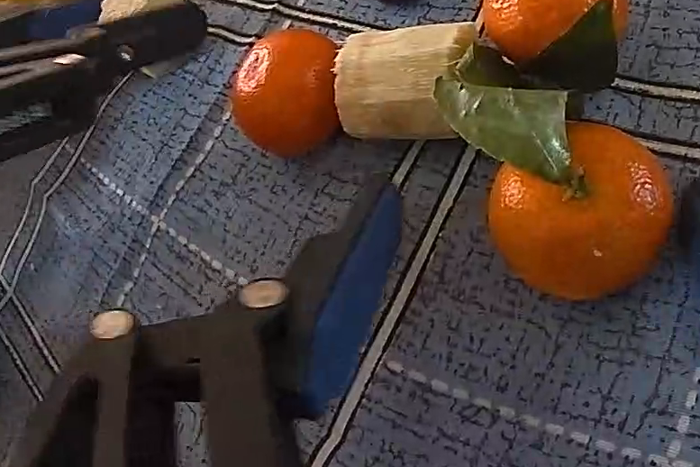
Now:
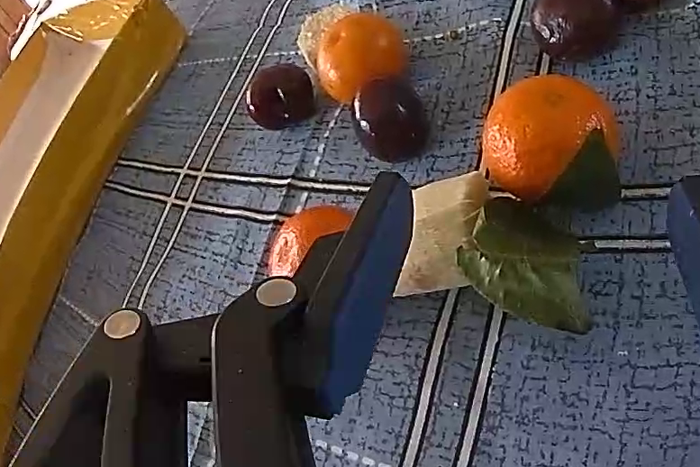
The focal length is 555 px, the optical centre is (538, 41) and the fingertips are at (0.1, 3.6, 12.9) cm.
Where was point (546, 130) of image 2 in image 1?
out of view
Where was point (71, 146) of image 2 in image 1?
out of view
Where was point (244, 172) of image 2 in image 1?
out of view
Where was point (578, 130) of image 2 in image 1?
out of view
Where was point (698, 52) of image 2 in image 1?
out of view
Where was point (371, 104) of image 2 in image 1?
out of view
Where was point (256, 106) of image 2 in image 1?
out of view
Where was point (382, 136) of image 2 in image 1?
out of view
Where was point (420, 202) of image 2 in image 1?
[405, 40]
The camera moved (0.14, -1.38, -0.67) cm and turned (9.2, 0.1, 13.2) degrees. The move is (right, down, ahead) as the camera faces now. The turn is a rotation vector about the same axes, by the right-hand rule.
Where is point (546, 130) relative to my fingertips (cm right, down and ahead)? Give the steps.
In image 1: out of view, so can't triangulate
Depth by eye ≈ 13.7 cm
Right of the camera = (x - centre x) · depth / focal length = (546 - 538) · 13.7 / 555 = 0.2 cm
Down from the camera = (y - centre y) · depth / focal length = (130 - 41) · 13.7 / 555 = 2.2 cm
From the fingertips = (right, down, depth) - fingertips = (0.2, 2.2, 13.7) - (0.1, 3.6, 12.9) = (0.1, -1.4, 0.8) cm
If I closed now, would that point be between the fingertips? maybe
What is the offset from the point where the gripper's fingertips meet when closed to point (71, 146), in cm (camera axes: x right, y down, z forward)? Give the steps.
In image 1: out of view, so can't triangulate
Depth by eye ≈ 20.5 cm
Right of the camera ≈ -23.9 cm
Down from the camera ≈ 5.4 cm
From the fingertips = (right, down, depth) - fingertips = (-23.9, 5.4, 20.5) - (0.1, 3.6, 12.9) = (-24.0, 1.8, 7.6) cm
If I closed now, would that point be between the fingertips? no
